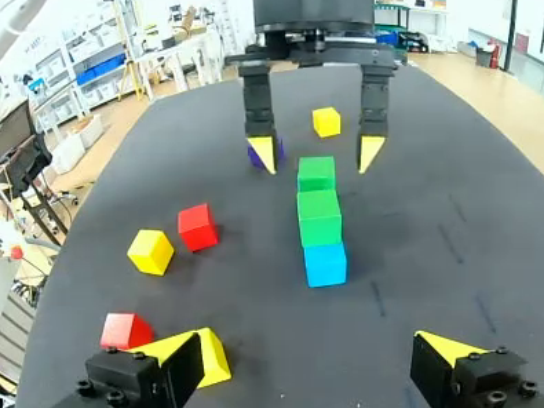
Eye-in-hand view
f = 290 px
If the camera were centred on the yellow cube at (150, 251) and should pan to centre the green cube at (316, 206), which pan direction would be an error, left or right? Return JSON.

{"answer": "left"}

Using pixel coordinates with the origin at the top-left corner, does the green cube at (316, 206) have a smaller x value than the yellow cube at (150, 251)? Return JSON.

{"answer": "no"}

